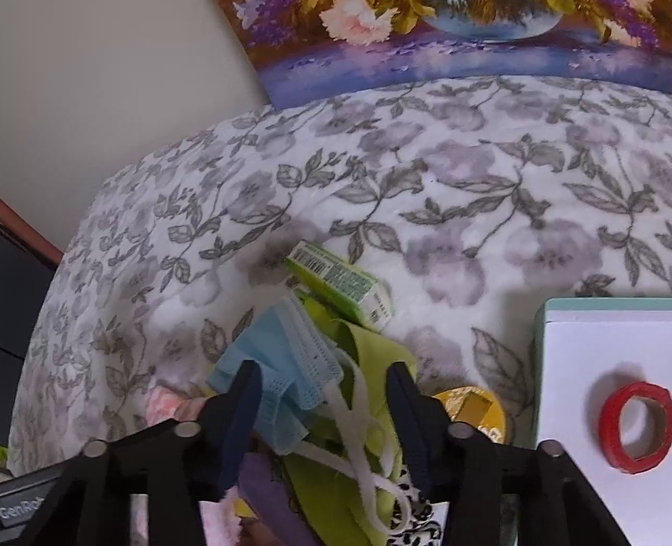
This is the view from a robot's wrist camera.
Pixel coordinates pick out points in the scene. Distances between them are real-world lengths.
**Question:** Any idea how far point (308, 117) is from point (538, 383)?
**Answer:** Approximately 37.3 cm.

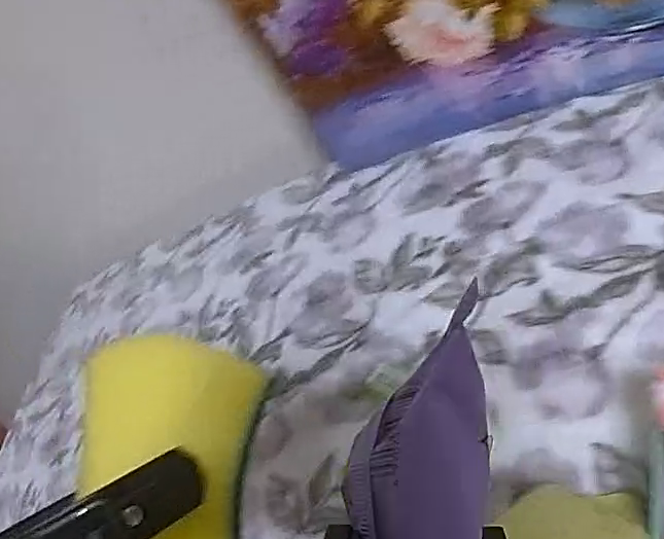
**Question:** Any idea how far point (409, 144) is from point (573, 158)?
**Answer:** Approximately 17.1 cm.

